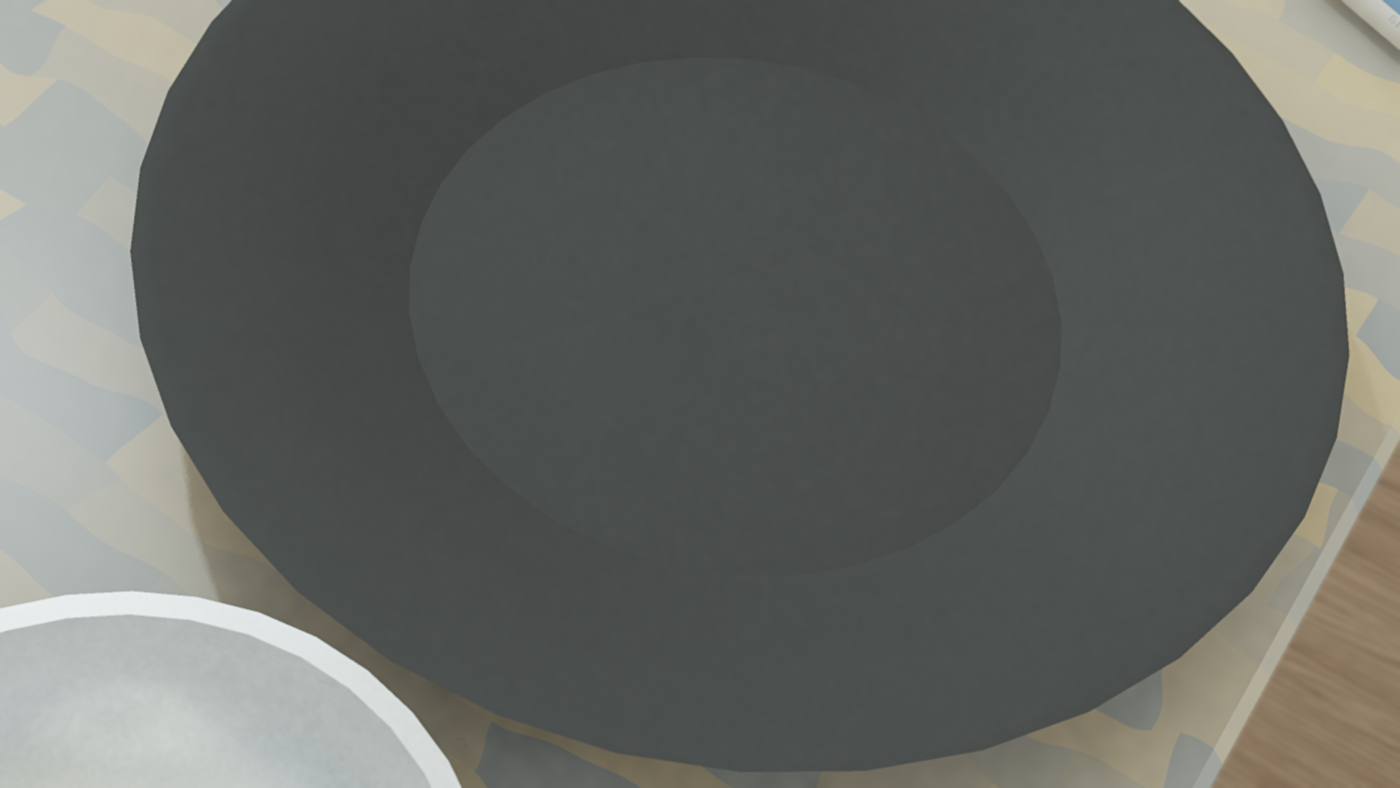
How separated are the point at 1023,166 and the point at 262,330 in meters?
0.12

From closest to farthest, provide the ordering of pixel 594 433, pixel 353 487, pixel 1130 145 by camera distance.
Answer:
pixel 353 487
pixel 594 433
pixel 1130 145

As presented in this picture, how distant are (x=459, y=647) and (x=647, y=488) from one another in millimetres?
44

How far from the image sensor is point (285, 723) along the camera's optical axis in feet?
0.86

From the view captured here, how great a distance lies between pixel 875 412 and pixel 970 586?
0.03 metres

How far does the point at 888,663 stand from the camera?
275mm

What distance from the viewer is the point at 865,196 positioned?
13.08 inches

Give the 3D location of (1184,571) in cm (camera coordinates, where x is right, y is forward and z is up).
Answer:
(6.2, 28.2, -2.3)

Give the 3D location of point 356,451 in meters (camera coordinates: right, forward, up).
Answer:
(-0.045, 0.288, -0.007)

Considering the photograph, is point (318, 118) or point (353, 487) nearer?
point (353, 487)

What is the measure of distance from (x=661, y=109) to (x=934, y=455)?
0.238 feet

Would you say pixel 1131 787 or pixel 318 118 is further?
pixel 318 118

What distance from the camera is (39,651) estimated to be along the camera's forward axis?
0.26 metres

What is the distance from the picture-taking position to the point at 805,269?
0.32 m

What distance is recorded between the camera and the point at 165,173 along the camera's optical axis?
301 mm

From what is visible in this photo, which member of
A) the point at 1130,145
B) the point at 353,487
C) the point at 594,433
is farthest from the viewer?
the point at 1130,145

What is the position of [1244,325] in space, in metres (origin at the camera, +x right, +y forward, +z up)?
(0.076, 0.310, 0.010)

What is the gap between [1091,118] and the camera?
33.6cm

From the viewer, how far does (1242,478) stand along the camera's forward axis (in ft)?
0.96

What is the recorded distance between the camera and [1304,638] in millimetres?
1161

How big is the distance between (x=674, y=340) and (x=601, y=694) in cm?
6.6

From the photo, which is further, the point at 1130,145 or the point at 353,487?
the point at 1130,145

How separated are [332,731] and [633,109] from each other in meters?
0.12
